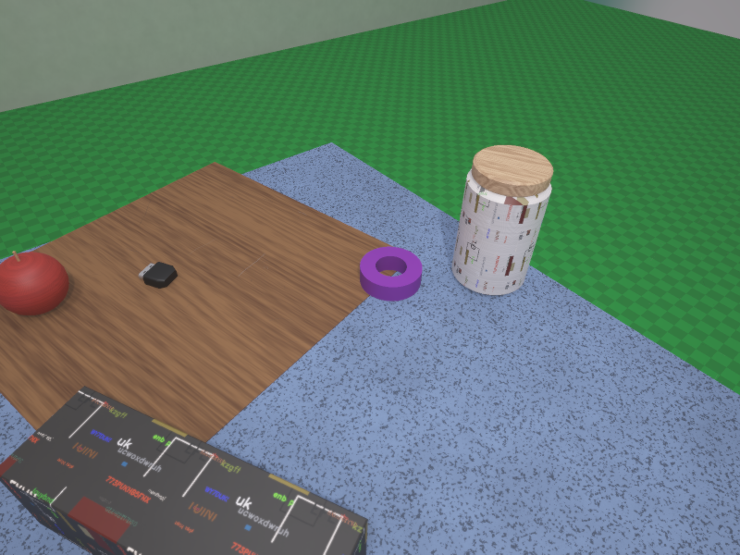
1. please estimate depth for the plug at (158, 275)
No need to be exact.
It's 20 inches away.
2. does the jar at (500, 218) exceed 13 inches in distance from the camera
Yes.
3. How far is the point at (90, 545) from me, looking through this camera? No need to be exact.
12 inches, roughly.
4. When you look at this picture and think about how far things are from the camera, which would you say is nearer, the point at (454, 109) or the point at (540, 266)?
It's the point at (540, 266).
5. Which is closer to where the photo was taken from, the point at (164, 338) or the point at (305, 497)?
The point at (305, 497), it seems.
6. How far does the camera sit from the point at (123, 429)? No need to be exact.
13 inches, roughly.
